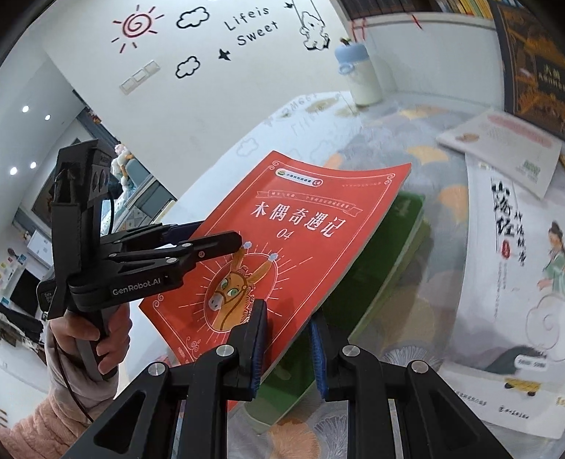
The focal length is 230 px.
The distance of the surface at column 182, row 310 from the green book near column 377, row 279 is about 15.9 cm.
The distance of the surface at column 421, row 294 from the surface at column 281, row 434 is about 15.7 cm.
Subtracting the depth of the green book near column 377, row 279 from that of the surface at column 254, row 165 gives 28.7 cm.
Taking depth into account, the surface at column 216, row 153 and the surface at column 339, row 322 are 142.5 cm apart.
The distance between the lens and the surface at column 281, row 434 is 12.2 cm.
Along the depth axis, the surface at column 182, row 310 lies beyond the surface at column 339, row 322 by 3.5 cm.
